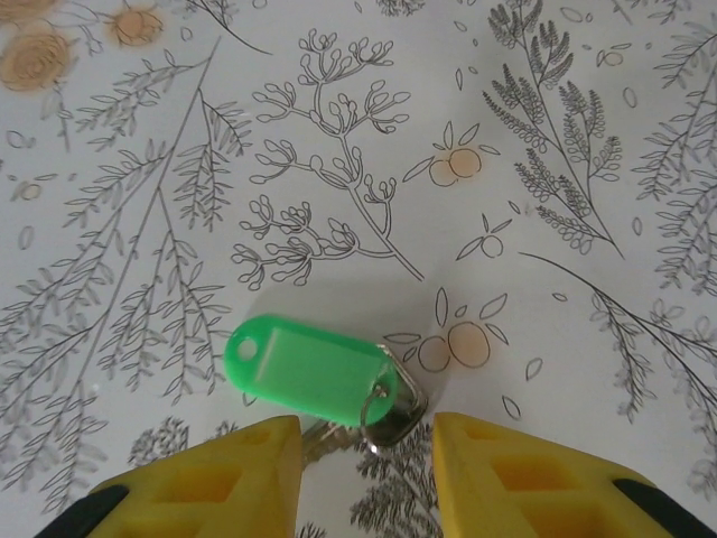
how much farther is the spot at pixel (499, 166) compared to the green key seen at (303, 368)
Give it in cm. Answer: About 2.4 cm
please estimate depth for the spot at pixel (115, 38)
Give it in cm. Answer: About 16.4 cm
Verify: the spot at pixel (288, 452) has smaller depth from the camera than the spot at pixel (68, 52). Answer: Yes
